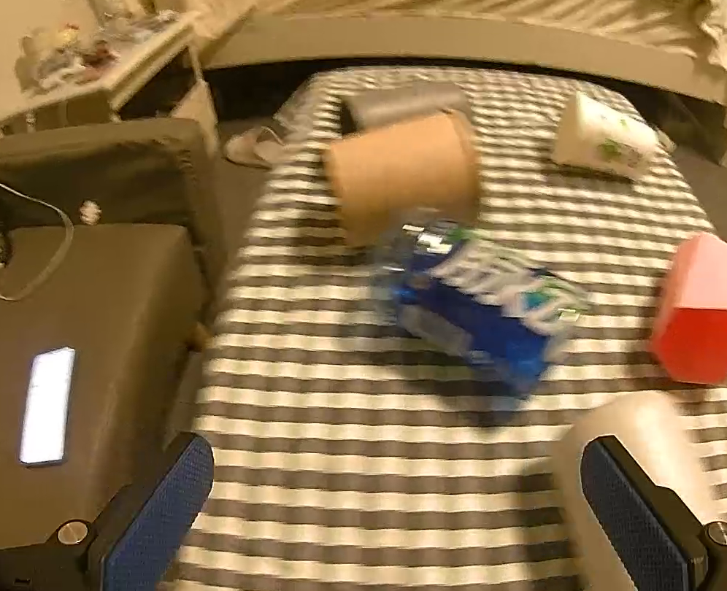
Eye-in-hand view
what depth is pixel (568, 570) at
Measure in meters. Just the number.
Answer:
0.170
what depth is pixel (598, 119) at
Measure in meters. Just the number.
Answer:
0.307
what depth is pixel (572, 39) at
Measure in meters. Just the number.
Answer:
1.001
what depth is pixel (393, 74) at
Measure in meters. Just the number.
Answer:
0.484
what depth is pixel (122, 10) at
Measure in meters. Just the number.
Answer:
0.749
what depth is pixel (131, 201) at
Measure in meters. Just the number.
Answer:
0.652
